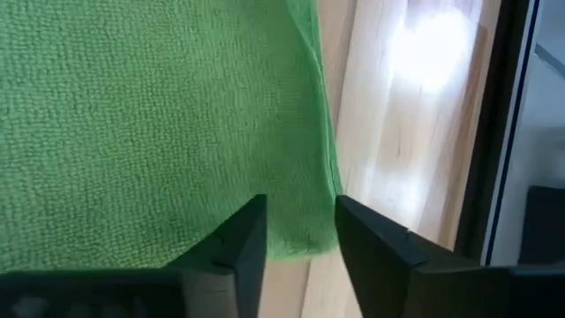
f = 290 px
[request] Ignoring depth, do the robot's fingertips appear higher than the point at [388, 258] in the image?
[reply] yes
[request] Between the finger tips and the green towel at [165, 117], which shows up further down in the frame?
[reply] the finger tips
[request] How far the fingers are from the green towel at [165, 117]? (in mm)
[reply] 72 millimeters
